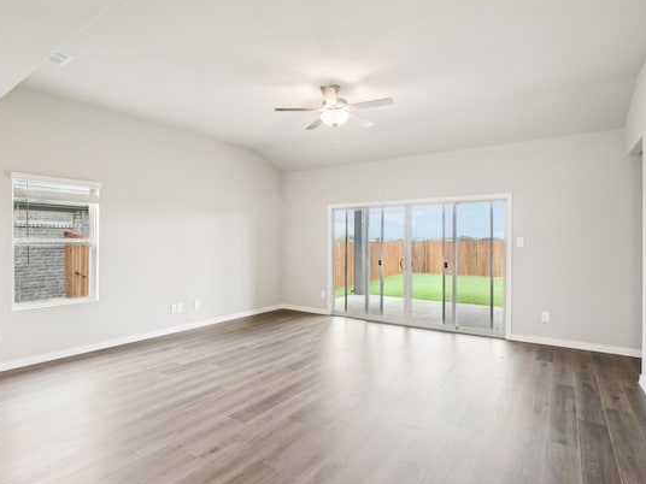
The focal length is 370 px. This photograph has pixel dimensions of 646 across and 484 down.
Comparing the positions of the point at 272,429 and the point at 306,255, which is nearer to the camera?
the point at 272,429

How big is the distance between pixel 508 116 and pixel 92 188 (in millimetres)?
5150

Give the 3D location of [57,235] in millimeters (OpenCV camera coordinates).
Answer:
(-3084, -76, 4262)

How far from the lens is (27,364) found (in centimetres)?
389

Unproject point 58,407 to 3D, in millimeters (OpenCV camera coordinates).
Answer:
(-2112, 1323, 2925)

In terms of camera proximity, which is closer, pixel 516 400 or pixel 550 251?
pixel 516 400

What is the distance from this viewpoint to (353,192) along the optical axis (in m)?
6.53

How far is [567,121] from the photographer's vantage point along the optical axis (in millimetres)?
4500

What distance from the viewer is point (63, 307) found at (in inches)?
165

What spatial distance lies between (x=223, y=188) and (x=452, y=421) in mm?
4762

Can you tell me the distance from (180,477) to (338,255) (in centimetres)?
499

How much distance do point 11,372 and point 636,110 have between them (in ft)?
22.5

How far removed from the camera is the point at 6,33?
2487 millimetres

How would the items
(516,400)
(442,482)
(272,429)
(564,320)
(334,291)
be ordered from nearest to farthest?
(442,482)
(272,429)
(516,400)
(564,320)
(334,291)

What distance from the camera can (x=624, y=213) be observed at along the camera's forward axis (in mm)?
4440

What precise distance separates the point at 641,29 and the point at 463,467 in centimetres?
345

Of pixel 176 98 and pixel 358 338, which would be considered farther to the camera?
pixel 358 338

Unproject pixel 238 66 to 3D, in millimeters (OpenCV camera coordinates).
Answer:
(-804, -1658, 3491)

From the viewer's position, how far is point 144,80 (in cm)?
376

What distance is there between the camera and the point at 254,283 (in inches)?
263

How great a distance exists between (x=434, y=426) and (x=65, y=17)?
372 cm

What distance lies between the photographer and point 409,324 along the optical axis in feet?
19.4

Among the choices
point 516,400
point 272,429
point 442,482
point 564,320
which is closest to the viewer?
point 442,482
